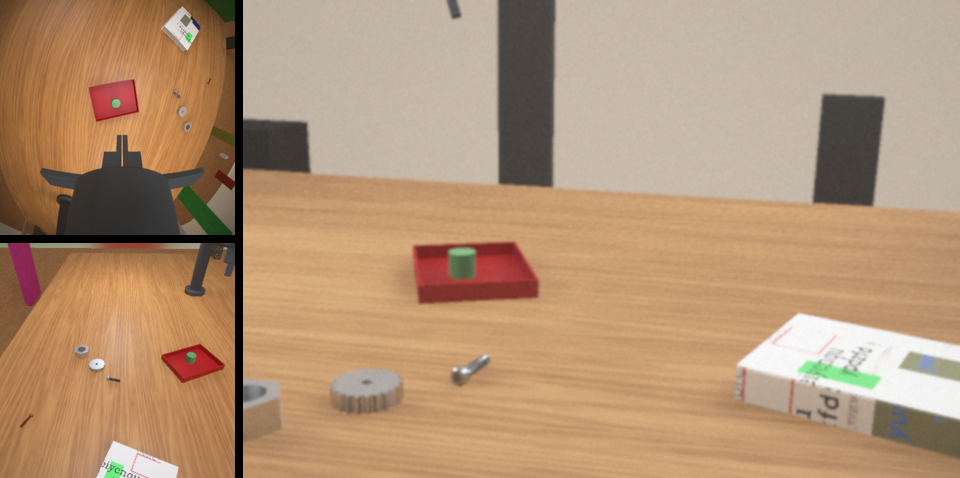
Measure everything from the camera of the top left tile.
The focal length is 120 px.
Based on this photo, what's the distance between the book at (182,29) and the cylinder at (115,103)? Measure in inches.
Around 15.0 inches.
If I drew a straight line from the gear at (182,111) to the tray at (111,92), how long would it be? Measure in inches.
Around 10.8 inches.
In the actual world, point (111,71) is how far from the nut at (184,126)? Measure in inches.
Around 13.6 inches.
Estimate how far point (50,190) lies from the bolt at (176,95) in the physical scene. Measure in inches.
Around 26.0 inches.
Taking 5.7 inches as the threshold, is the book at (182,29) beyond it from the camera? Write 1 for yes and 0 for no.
1
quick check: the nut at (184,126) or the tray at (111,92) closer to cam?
The tray.
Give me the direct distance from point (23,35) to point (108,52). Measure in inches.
Around 12.0 inches.
